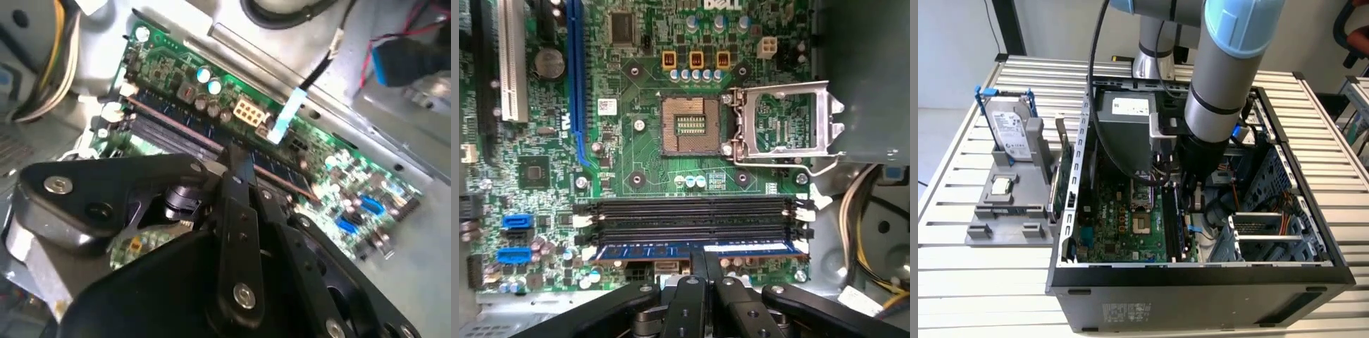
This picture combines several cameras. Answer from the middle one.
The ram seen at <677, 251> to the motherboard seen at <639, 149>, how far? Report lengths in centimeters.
7.5cm
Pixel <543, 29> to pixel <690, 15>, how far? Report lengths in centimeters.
9.9cm
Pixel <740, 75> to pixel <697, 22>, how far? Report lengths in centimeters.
4.6cm
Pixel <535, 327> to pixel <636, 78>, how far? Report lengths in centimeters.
16.3cm
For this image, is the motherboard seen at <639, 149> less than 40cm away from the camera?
yes
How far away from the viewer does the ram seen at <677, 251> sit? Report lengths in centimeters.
19.0cm
